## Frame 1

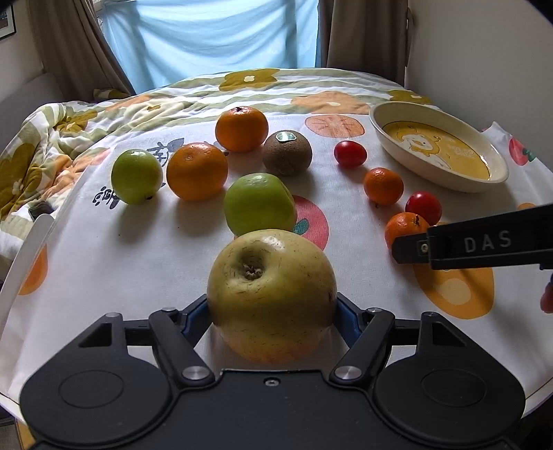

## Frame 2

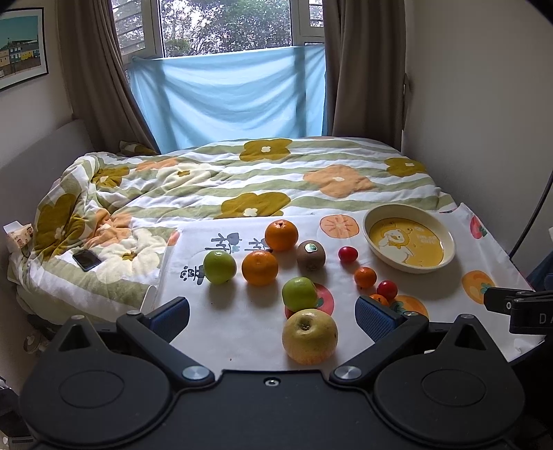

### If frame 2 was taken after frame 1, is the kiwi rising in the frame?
no

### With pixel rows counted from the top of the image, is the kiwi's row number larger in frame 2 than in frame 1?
yes

